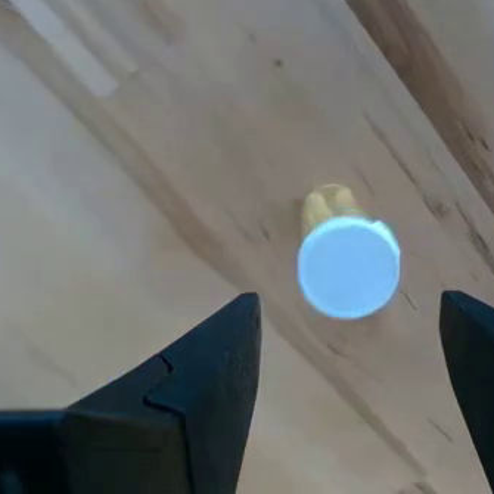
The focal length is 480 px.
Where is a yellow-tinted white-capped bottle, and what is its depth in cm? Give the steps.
Position in the image: (347, 263)
Edge pixels: (298, 251), (400, 251)
Apparent span = 400 - 298 = 102 px
Actual span ≈ 2.6 cm
Depth = focal length * actual span / apparent span = 480 * 2.6 / 102 = 12.2 cm
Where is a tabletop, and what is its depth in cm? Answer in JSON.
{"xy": [53, 155], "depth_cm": 17.0}
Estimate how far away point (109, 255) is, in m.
0.181
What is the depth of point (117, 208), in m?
0.176
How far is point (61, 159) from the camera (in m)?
0.170
